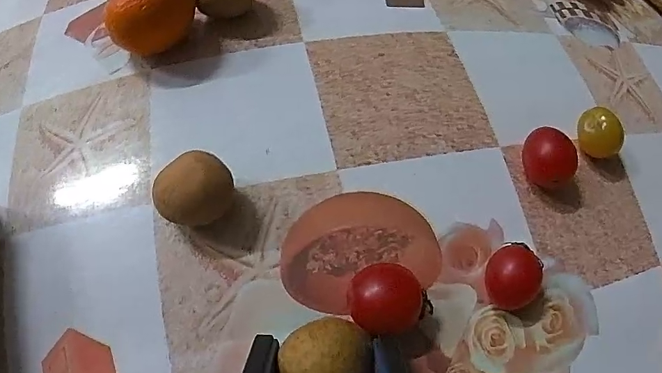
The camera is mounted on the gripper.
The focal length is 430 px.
What's the z-distance of the brown fruit at (193, 189) from the camera?
Options: 0.08 metres | 0.05 metres | 0.03 metres | 0.12 metres
0.12 metres
Would the brown fruit at (193, 189) make it through a 0.06 metres-wide passage?
Options: Yes | No
Yes
Could you tell me how far apart the brown fruit at (193, 189) and the small orange fruit at (147, 16) really are?
Options: 0.15 metres | 0.08 metres
0.08 metres
